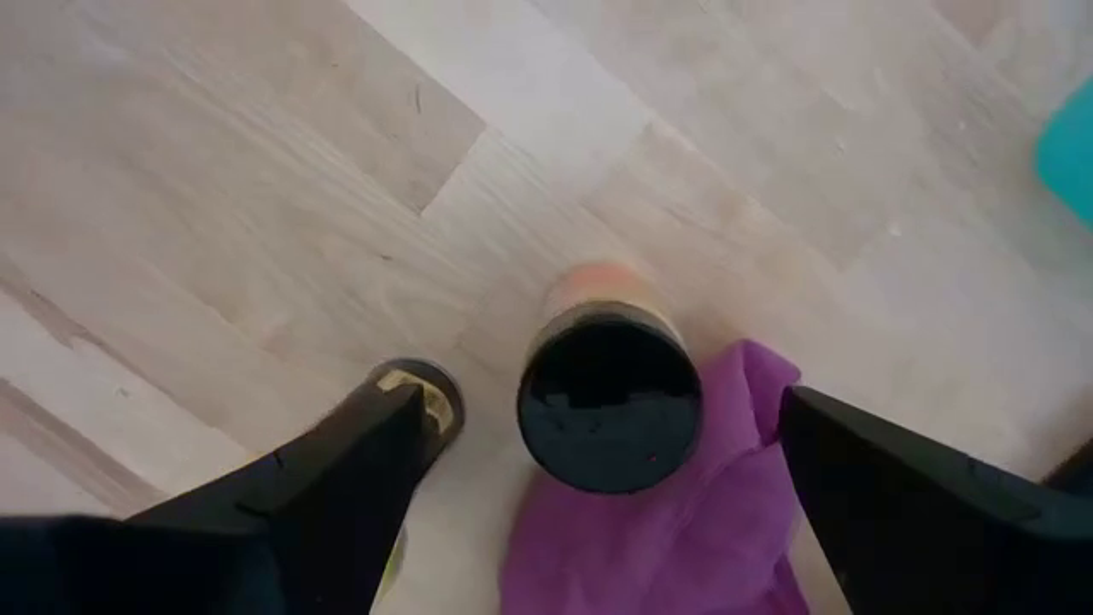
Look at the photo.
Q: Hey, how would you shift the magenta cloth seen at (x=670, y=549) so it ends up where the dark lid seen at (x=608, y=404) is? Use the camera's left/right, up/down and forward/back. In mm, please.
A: left: 30mm, up: 65mm, back: 74mm
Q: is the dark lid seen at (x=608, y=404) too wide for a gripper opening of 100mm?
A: no
